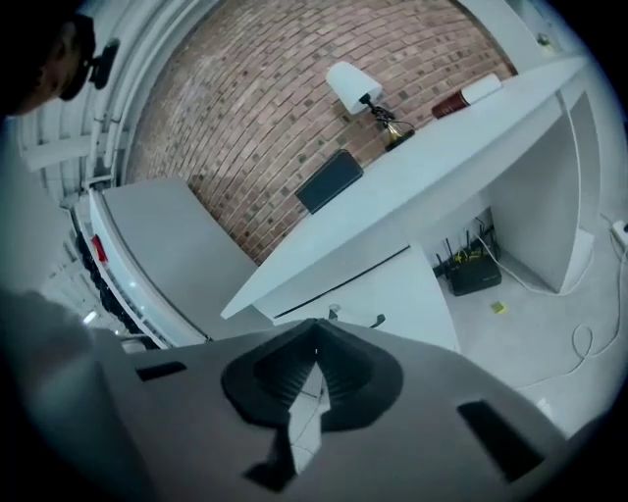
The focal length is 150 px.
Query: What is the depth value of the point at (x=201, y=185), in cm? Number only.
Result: 77.5
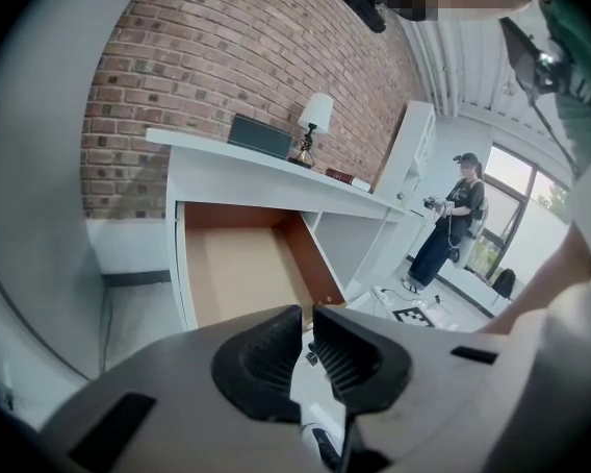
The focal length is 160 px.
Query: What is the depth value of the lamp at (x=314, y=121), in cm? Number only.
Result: 62.4
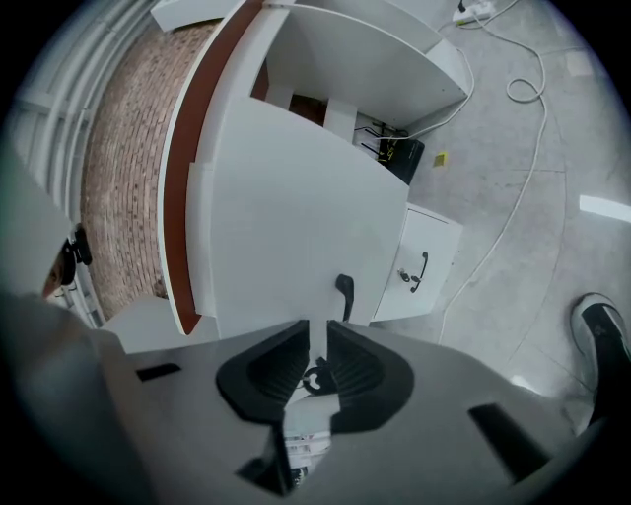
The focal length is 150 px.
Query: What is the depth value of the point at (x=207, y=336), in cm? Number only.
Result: 54.5
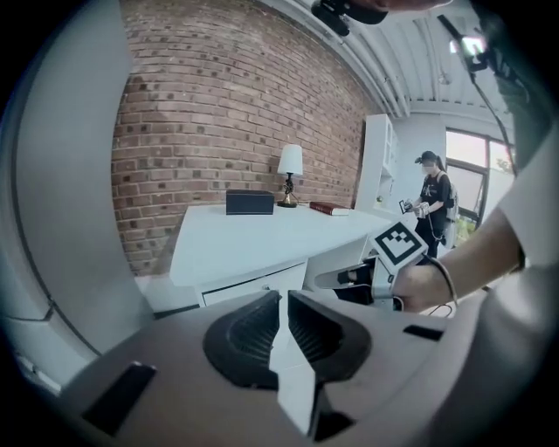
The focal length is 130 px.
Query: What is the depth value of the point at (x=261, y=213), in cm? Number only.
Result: 57.1
